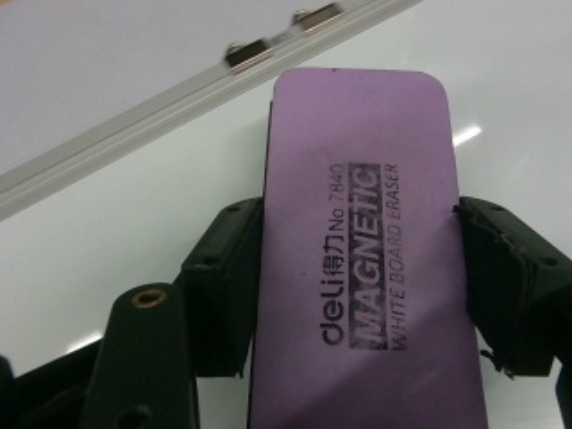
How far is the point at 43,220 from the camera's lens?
0.475ft

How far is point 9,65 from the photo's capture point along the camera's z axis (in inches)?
7.52

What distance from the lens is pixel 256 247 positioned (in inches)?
3.32

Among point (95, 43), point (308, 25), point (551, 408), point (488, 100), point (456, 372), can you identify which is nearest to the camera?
point (456, 372)

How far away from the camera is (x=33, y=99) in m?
0.180

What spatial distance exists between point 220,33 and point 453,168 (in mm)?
132

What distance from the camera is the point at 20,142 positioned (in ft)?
0.564

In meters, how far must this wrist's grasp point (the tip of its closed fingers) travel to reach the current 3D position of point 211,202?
0.053

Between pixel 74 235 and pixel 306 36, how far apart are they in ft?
0.373

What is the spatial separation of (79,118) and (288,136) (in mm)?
117

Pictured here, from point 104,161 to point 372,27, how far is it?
0.116 meters

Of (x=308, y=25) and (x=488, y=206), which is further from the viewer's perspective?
(x=308, y=25)

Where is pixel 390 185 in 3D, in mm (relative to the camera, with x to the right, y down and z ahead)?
(25, -7, 89)

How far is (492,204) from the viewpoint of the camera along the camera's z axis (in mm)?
85

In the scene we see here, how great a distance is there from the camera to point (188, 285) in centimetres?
7.0

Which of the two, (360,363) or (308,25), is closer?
(360,363)

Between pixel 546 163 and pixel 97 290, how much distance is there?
0.509 ft

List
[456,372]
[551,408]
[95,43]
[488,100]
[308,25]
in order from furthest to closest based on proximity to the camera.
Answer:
1. [95,43]
2. [308,25]
3. [488,100]
4. [551,408]
5. [456,372]

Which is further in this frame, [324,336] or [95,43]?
[95,43]

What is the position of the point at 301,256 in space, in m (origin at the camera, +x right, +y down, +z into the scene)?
(0.004, 0.009, 0.084)

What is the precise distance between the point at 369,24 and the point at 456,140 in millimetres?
62

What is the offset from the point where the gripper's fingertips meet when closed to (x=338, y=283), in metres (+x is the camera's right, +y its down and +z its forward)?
(-0.010, 0.007, -0.031)

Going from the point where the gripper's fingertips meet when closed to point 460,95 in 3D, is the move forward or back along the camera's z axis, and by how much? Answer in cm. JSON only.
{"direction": "forward", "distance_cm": 2.5}

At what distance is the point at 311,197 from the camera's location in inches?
3.50

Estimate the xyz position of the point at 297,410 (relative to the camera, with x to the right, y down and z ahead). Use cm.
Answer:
(0.2, 3.7, 7.3)

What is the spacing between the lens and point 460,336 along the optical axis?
0.247 feet

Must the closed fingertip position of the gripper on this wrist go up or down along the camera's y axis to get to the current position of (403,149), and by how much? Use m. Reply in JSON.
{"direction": "up", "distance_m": 0.023}
